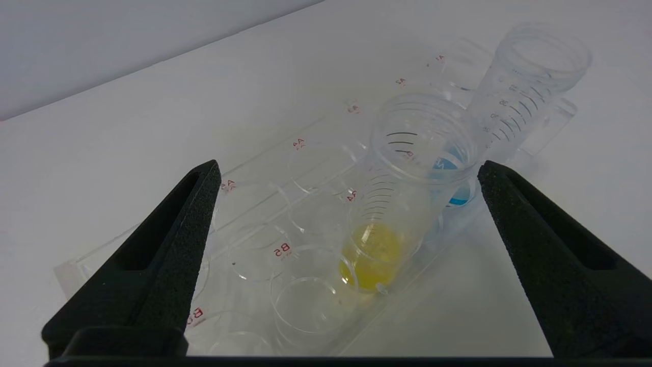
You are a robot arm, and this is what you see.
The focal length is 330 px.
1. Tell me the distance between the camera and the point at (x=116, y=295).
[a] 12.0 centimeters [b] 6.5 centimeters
[b]
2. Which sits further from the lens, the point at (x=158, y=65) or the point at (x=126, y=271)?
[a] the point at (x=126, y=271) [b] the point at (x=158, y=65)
[b]
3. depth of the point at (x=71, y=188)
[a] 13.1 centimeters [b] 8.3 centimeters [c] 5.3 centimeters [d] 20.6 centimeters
[d]
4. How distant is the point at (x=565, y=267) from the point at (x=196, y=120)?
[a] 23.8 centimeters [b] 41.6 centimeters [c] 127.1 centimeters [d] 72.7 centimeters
[a]
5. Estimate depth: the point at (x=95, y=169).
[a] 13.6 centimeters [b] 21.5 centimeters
[b]
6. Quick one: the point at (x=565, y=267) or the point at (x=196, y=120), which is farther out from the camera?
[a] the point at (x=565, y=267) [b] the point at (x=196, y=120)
[b]
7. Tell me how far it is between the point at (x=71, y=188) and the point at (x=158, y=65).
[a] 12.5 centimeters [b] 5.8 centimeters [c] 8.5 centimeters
[a]
